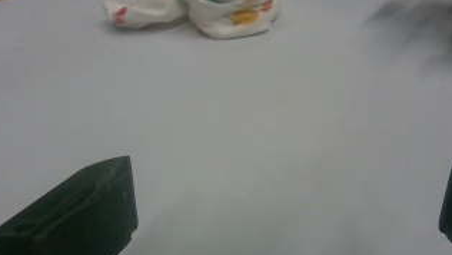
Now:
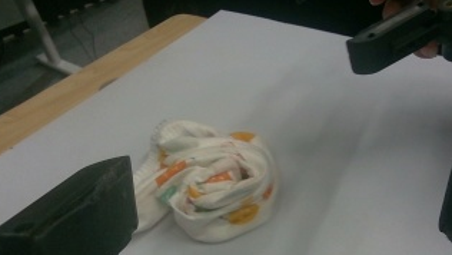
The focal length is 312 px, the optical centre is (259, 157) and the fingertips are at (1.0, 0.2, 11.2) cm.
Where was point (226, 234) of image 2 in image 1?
[229, 32]
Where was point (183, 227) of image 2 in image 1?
[195, 17]
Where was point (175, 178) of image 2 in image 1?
out of view
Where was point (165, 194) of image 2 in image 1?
out of view
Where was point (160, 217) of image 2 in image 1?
[178, 16]
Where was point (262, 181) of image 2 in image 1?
out of view
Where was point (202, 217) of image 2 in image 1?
[211, 4]
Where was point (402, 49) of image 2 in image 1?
out of view
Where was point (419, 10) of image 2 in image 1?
out of view
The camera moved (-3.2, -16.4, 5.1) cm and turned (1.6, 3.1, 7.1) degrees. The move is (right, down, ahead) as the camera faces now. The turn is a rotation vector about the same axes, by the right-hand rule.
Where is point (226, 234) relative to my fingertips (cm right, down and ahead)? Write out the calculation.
Match in image 1: (229, 32)
Lens distortion: small
Corrected for the turn = (229, 32) rotated by (-1.6, -3.1, -7.1) degrees = (198, 47)
Disparity in y = 47 - 234 = -187 px
Pixels from centre = 47 - 157 = -110 px
Depth = (focal length · move down - pixels from centre · move ahead) / disparity = (312 · (-16.4) - (-110) · 5.1) / (-187) = (-5116.8 - (-561)) / (-187) = -4555.8 / (-187) = 24.4 cm
Right of the camera = (x - centre x) · depth / focal length = (226 - 259) · 24.4 / 312 = -2.6 cm
Down from the camera = (y - centre y) · depth / focal length = (234 - 157) · 24.4 / 312 = 6.0 cm
From the fingertips = (right, down, depth) - fingertips = (-2.6, 6.0, 24.4) - (1.0, 0.2, 11.2) = (-3.6, 5.8, 13.2) cm
Between the fingers? no
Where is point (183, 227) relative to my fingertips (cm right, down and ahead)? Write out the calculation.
Match in image 1: (195, 17)
Lens distortion: small
Corrected for the turn = (195, 17) rotated by (-1.6, -3.1, -7.1) degrees = (162, 35)
Disparity in y = 35 - 227 = -192 px
Pixels from centre = 35 - 157 = -122 px
Depth = (focal length · move down - pixels from centre · move ahead) / disparity = (312 · (-16.4) - (-122) · 5.1) / (-192) = (-5116.8 - (-622.2)) / (-192) = -4494.6 / (-192) = 23.4 cm
Right of the camera = (x - centre x) · depth / focal length = (183 - 259) · 23.4 / 312 = -5.7 cm
Down from the camera = (y - centre y) · depth / focal length = (227 - 157) · 23.4 / 312 = 5.2 cm
From the fingertips = (right, down, depth) - fingertips = (-5.7, 5.2, 23.4) - (1.0, 0.2, 11.2) = (-6.7, 5.0, 12.2) cm
Between the fingers? no
